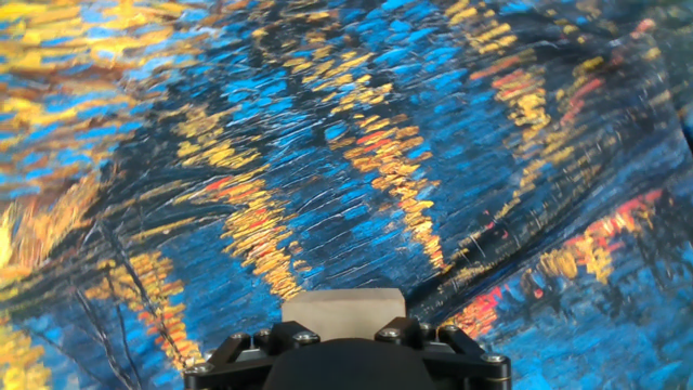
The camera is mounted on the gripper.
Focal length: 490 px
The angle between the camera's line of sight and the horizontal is 84°.
